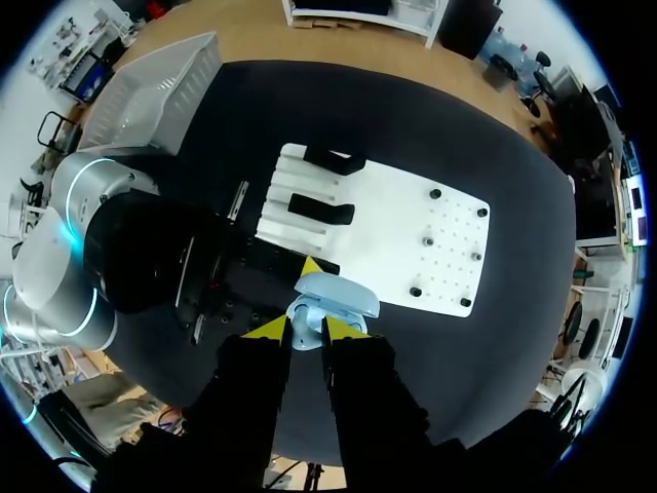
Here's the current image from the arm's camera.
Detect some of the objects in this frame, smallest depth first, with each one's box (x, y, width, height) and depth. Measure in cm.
black plastic part: [287, 193, 68, 32]; 22.5 cm
black plastic part: [303, 146, 63, 30]; 22.9 cm
white perforated board: [257, 144, 234, 173]; 23.9 cm

